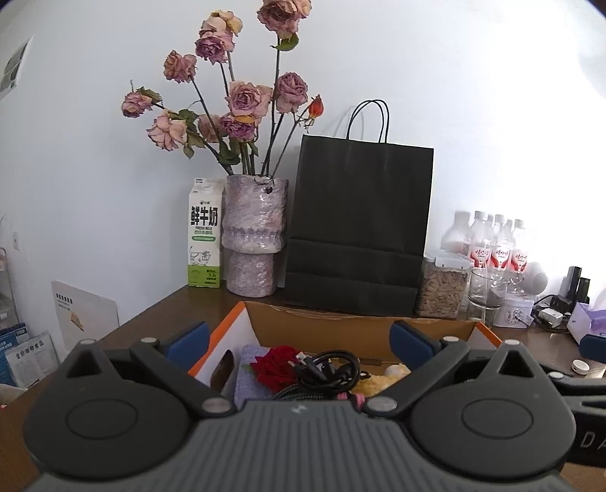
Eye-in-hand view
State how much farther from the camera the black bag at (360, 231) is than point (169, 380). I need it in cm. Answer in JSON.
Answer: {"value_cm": 44.8}
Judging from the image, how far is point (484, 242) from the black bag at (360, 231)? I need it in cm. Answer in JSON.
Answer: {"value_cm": 31.0}
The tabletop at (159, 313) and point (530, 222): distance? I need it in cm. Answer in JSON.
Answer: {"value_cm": 86.6}
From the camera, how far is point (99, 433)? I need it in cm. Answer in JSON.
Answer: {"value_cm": 3.9}
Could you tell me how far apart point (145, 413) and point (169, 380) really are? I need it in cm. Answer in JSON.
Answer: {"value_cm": 1.8}
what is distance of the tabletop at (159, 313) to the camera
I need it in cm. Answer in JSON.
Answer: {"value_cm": 44.5}
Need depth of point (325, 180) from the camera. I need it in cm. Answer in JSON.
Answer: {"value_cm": 51.5}
